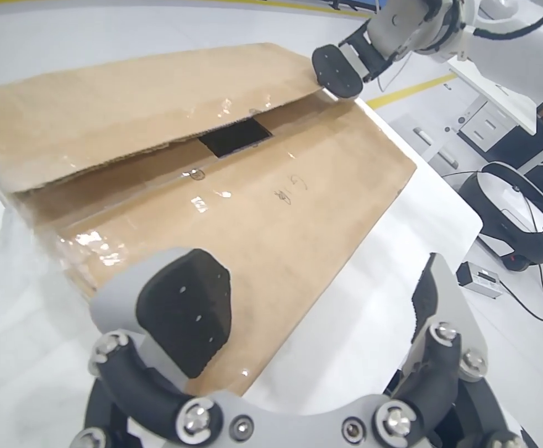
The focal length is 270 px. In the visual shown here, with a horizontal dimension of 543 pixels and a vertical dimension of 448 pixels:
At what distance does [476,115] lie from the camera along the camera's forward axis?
2.413m

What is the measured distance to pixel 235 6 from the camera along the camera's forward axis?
2281mm

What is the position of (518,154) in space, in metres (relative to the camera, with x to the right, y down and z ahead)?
(2.264, -0.655, 2.195)

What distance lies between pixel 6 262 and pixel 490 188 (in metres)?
2.026

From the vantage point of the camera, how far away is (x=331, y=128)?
0.268 meters

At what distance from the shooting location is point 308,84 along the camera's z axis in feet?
0.864

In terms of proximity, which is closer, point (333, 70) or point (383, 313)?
point (333, 70)

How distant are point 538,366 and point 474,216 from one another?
4.293 ft

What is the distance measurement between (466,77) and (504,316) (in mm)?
1269

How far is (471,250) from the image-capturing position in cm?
152.5

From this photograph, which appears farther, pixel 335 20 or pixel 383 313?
pixel 335 20

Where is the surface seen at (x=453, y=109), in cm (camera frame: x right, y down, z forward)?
(220.2, -140.6, 305.8)

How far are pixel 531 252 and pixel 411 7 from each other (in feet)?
6.095

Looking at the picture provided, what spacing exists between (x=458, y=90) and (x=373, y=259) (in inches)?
169.54

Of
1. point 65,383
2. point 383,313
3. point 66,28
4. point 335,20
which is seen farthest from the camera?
point 335,20

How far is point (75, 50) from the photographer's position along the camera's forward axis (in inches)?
55.13

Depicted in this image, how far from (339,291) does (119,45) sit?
6.059ft

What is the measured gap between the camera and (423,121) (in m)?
2.490

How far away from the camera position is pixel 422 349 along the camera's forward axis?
7.3 centimetres

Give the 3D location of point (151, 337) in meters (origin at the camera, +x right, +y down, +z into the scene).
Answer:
(-0.038, 0.036, 0.083)

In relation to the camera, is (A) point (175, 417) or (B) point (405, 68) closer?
(A) point (175, 417)

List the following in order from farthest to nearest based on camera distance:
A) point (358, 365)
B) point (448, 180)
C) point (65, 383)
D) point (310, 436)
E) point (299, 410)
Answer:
point (448, 180), point (358, 365), point (299, 410), point (65, 383), point (310, 436)

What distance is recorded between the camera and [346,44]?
265 mm
